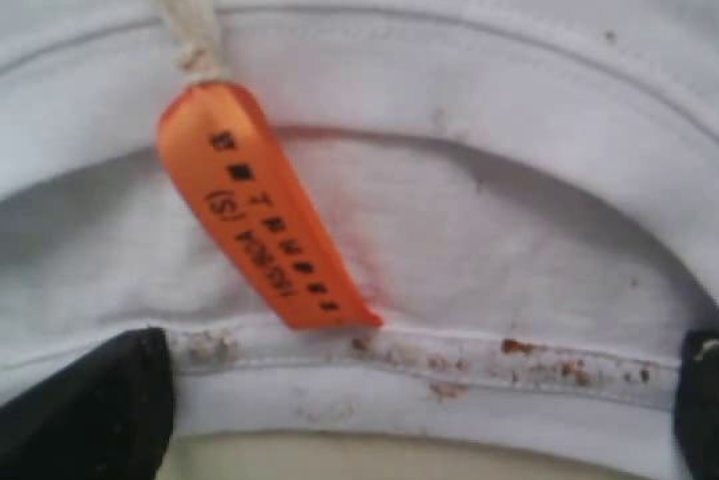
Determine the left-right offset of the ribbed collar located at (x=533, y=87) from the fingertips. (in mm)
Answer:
Roughly 13 mm right.
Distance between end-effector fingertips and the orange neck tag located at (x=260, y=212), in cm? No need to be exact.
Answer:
Distance is 5 cm.
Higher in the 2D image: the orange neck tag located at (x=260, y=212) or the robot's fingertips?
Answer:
The orange neck tag located at (x=260, y=212) is higher in the 2D image.
